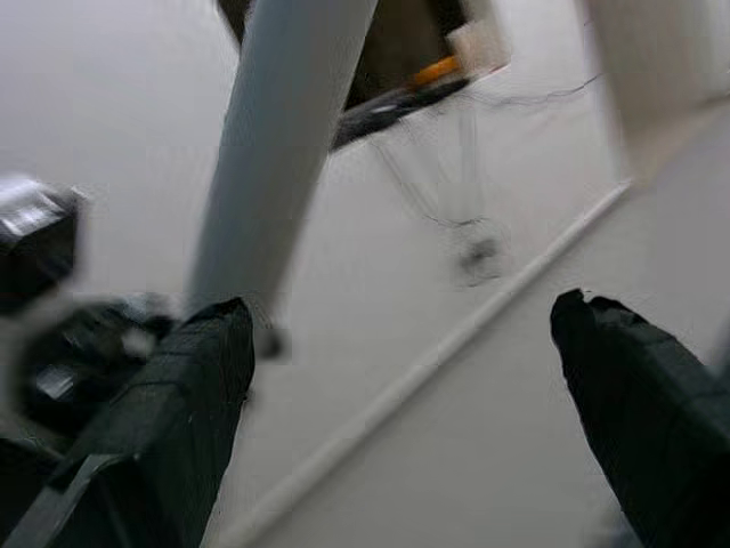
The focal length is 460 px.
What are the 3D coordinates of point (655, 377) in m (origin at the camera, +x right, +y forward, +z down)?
(0.044, 0.070, 0.017)

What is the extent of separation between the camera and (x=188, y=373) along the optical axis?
0.072 metres

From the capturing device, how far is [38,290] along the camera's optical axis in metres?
0.208

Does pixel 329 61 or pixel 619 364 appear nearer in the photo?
pixel 619 364

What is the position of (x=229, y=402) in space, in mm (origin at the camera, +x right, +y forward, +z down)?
(-28, 91, 27)

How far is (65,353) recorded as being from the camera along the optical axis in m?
0.199

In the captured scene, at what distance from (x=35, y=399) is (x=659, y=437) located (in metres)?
0.228

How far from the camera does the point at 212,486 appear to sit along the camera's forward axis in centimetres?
8.0

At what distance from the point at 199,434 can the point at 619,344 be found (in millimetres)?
72

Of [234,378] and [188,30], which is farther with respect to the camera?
[188,30]

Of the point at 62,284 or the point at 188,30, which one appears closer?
the point at 62,284

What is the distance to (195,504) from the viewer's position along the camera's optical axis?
0.072m

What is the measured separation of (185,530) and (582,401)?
77 mm

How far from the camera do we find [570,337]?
0.096 m

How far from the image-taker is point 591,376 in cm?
8.8

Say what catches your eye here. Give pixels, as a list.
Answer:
- leg [280, 148]

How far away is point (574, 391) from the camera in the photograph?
0.097 m

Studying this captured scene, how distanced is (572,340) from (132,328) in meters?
0.212
